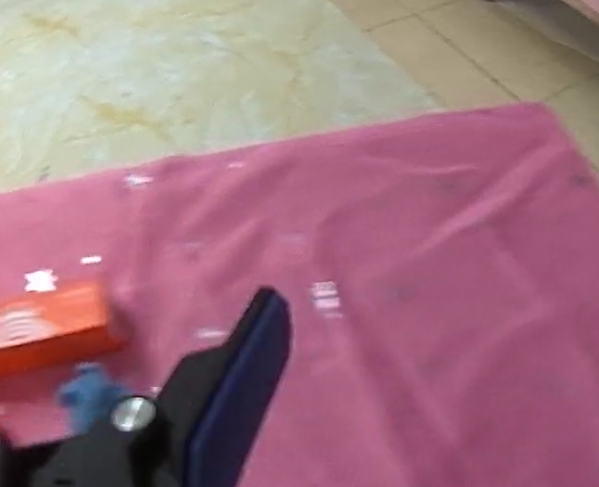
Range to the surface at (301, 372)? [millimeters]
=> Maybe 241 mm.
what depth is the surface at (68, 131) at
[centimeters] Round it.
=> It's about 143 cm away.
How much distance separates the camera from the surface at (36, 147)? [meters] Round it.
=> Maybe 1.40 m.
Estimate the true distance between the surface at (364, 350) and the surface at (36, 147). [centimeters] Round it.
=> Roughly 140 cm.
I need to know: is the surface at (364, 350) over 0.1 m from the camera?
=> Yes.
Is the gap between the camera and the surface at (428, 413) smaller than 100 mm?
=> No.
